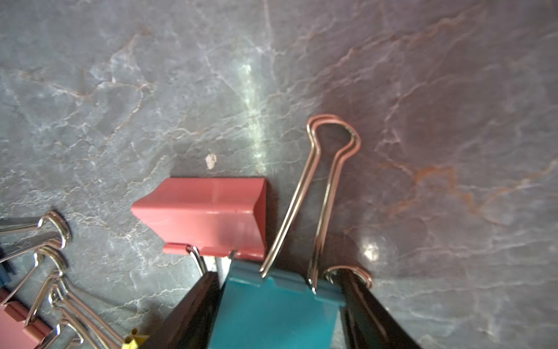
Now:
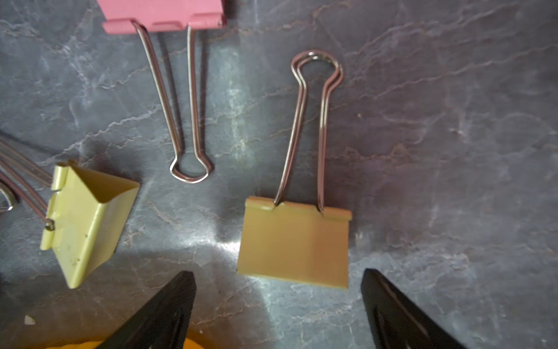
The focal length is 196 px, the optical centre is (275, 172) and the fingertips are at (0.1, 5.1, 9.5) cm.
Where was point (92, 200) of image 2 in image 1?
out of view
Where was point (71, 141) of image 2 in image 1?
[131, 298]
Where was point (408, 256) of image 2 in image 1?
out of view
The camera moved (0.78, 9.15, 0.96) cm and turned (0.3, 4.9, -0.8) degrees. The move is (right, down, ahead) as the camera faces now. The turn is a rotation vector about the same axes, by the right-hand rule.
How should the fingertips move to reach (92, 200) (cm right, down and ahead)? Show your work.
Same point in image 1: out of view, so can't triangulate
Depth ≈ 9.0 cm
Right of the camera = (x - centre x) · depth / focal length = (92 - 275) · 9.0 / 196 = -8.4 cm
Down from the camera = (y - centre y) · depth / focal length = (200 - 172) · 9.0 / 196 = 1.3 cm
From the fingertips = (right, down, depth) - fingertips = (-8.4, 1.3, 9.0) - (0.1, 5.1, 9.5) = (-8.5, -3.8, -0.5) cm
Between the fingers? no
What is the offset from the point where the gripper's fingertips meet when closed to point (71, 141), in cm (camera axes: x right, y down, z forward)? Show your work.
Same point in image 1: (131, 298)
Lens distortion: small
Corrected for the turn = (131, 298) rotated by (-0.3, -4.9, 0.8) degrees = (101, 306)
Shift in y = 306 - 141 = 165 px
Pixels from centre = 306 - 172 = 134 px
Depth = (focal length · move down - pixels from centre · move ahead) / shift = (196 · 9.15 - 134 · 0.96) / 165 = (1793.4 - 128.64) / 165 = 1664.76 / 165 = 10.1 cm
Right of the camera = (x - centre x) · depth / focal length = (71 - 275) · 10.1 / 196 = -10.5 cm
Down from the camera = (y - centre y) · depth / focal length = (141 - 172) · 10.1 / 196 = -1.6 cm
From the fingertips = (right, down, depth) - fingertips = (-10.5, -1.6, 10.1) - (0.1, 5.1, 9.5) = (-10.6, -6.7, 0.6) cm
Between the fingers? no
